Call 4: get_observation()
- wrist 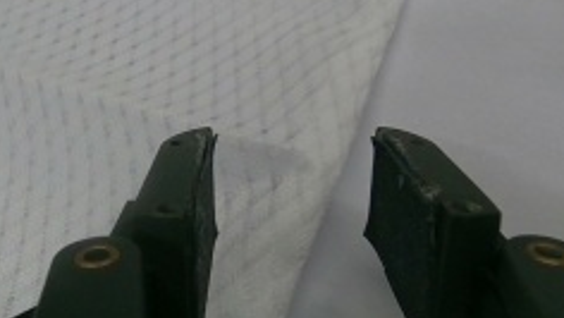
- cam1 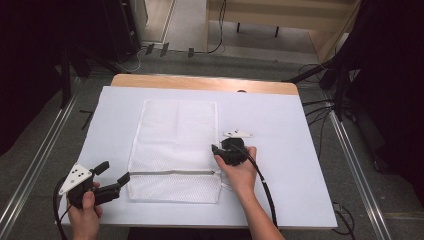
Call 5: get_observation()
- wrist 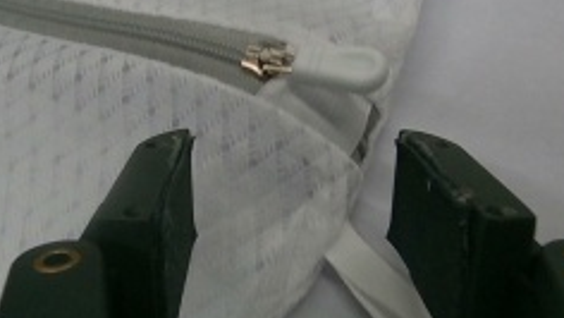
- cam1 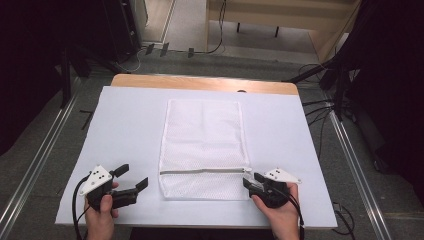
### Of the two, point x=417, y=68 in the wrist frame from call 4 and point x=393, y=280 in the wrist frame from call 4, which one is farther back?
point x=417, y=68 in the wrist frame from call 4

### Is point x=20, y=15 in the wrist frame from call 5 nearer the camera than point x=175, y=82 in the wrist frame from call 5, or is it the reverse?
point x=175, y=82 in the wrist frame from call 5

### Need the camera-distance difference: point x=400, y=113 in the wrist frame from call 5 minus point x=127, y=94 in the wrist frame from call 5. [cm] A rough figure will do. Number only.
-2

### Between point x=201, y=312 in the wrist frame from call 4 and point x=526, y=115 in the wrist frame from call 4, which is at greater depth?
point x=526, y=115 in the wrist frame from call 4

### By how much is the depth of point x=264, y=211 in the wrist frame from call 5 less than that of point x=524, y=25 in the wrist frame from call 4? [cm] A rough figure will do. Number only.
3

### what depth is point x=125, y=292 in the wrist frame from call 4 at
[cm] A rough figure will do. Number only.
6

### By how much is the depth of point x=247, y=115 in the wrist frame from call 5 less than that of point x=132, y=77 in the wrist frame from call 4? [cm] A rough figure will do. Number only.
3

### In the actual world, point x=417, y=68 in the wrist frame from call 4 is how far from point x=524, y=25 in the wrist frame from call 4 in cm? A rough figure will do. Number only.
3

